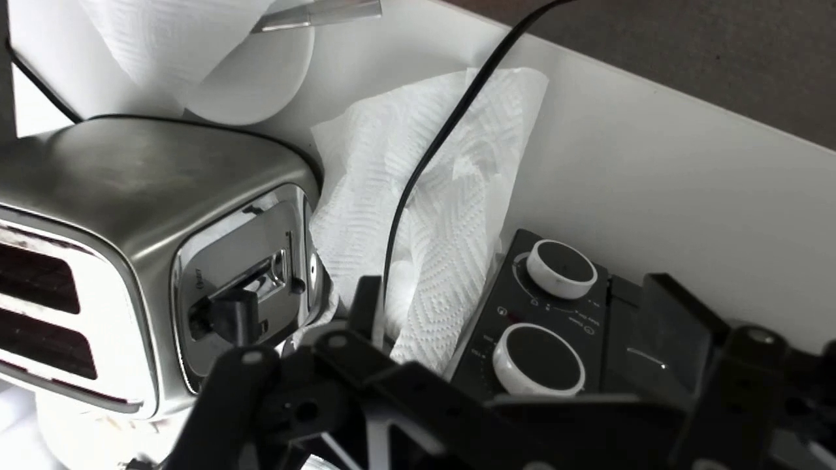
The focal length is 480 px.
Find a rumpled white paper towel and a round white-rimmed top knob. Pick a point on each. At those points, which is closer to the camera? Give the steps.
Rumpled white paper towel: at (458, 222), depth ≈ 31.6 cm
Round white-rimmed top knob: at (541, 359), depth ≈ 22.1 cm
Comparison: 22.1 < 31.6
Closer to the camera: round white-rimmed top knob
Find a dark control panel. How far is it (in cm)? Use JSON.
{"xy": [552, 311], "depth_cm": 28.1}
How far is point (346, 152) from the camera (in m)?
0.350
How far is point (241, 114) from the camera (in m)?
0.397
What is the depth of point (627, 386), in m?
0.259
